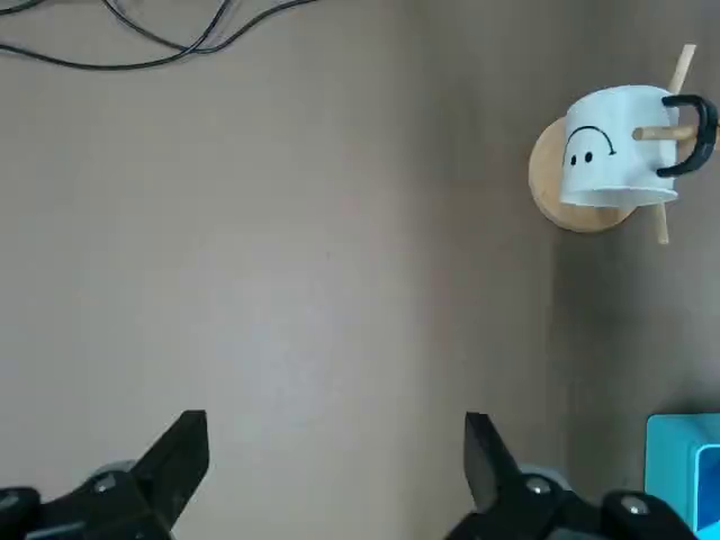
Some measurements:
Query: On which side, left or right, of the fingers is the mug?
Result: Right.
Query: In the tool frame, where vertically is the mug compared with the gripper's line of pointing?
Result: I'd say 4.4in up.
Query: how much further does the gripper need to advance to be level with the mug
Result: 8.8in or so.
